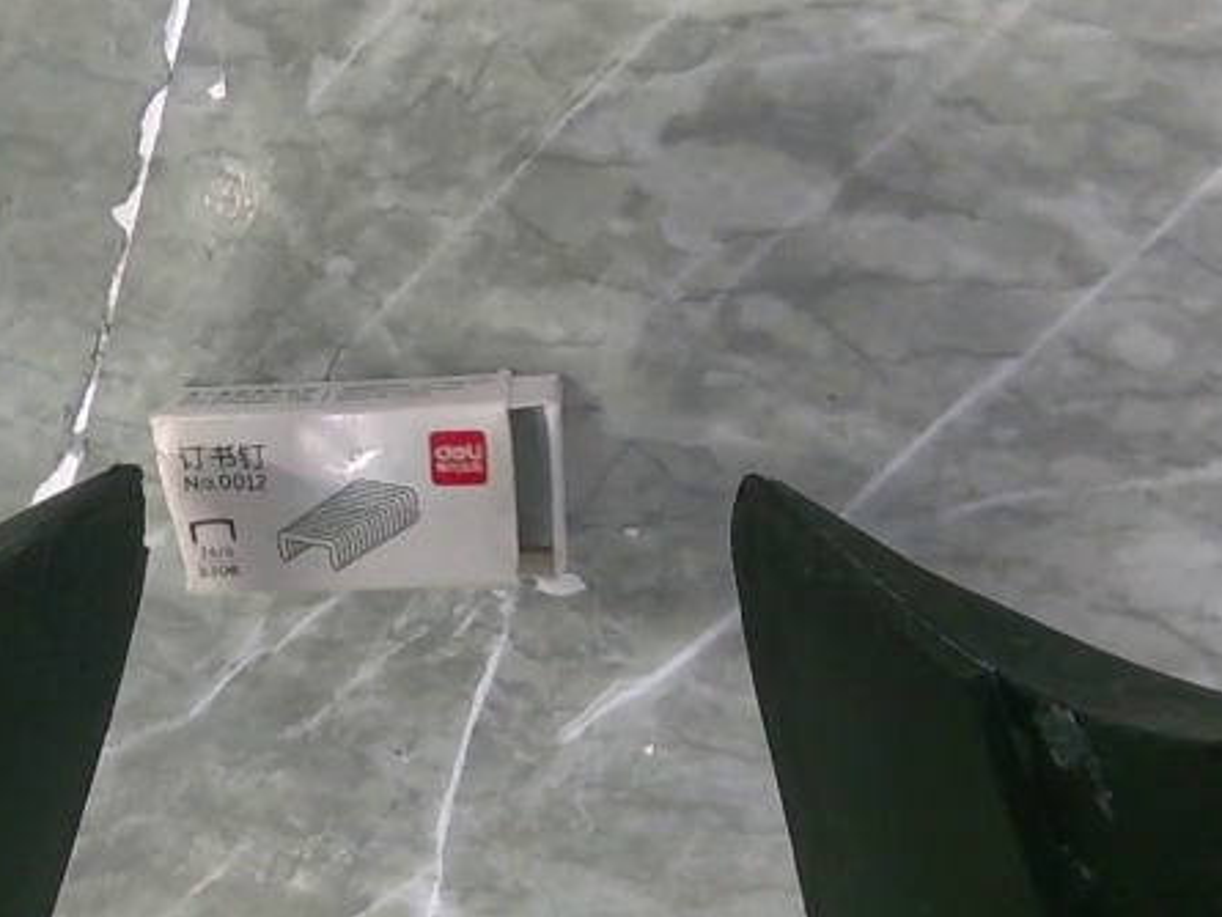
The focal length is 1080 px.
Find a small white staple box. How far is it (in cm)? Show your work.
Location: (339, 481)
Edges: (167, 496), (561, 474)
Apparent size = √((561 - 167)² + (496 - 474)²) = 395 px
True size ≈ 6.1 cm
Distance = focal length · true size / apparent size = 1080 · 6.1 / 395 = 16.7 cm
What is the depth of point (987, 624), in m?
0.092
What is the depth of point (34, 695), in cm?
11.3
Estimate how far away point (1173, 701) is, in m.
0.074
